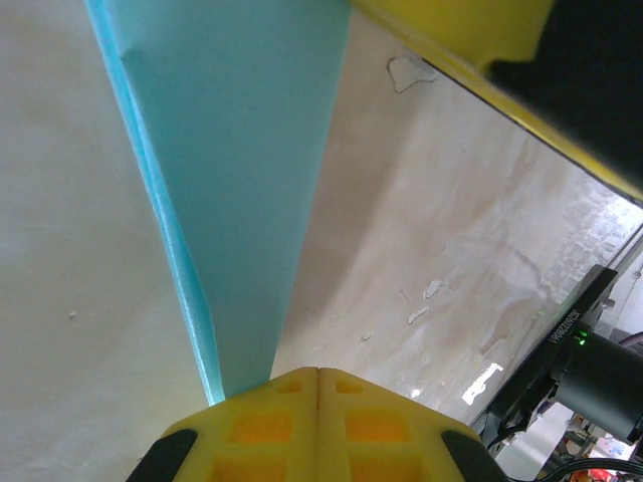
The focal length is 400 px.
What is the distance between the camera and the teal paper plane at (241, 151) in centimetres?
The teal paper plane at (241, 151) appears at a camera distance of 6.5 cm.
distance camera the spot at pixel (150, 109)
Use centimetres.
In camera coordinates, the spot at pixel (150, 109) has a depth of 5.3 cm.
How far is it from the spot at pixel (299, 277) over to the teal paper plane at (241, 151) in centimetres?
From the spot at pixel (299, 277) to the teal paper plane at (241, 151) it is 3.2 cm.
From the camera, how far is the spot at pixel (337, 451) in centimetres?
The spot at pixel (337, 451) appears at a camera distance of 5.9 cm.
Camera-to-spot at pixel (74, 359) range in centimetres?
The picture puts the spot at pixel (74, 359) at a depth of 5.9 cm.
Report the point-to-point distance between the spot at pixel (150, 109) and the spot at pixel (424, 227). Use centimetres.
The actual distance between the spot at pixel (150, 109) and the spot at pixel (424, 227) is close to 8.0 cm.
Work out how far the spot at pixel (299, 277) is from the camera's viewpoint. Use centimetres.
By my estimate, the spot at pixel (299, 277) is 8.6 cm from the camera.
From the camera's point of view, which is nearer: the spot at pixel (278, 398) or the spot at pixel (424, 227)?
Of the spot at pixel (424, 227) and the spot at pixel (278, 398), the one nearer the lens is the spot at pixel (278, 398).
